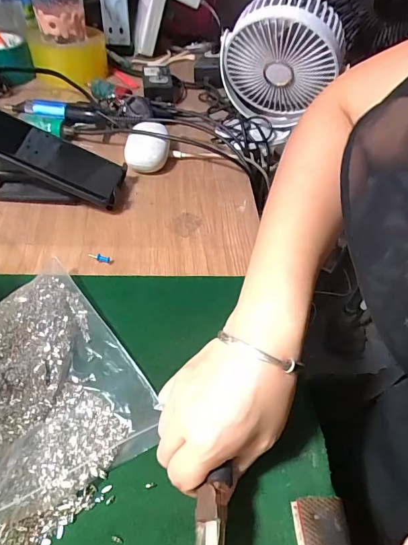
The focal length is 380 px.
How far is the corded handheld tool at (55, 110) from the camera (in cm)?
53.8
